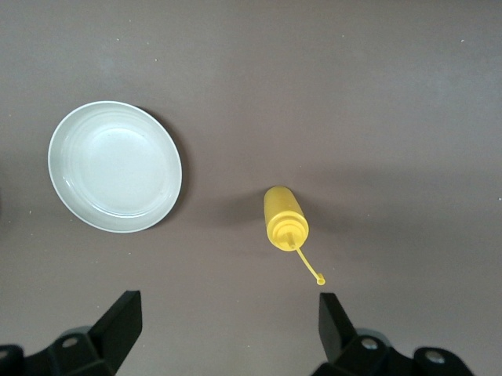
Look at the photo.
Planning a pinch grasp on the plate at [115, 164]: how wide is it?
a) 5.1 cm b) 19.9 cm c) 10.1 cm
b
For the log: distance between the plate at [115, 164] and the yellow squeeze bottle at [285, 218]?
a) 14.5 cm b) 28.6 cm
b
